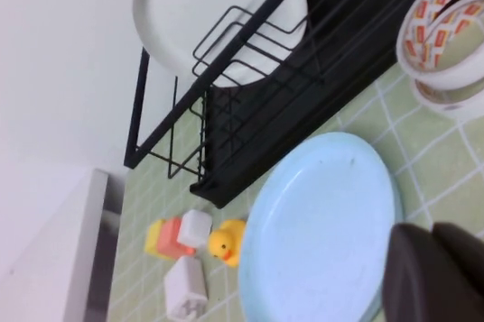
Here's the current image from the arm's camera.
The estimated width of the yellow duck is 33 mm.
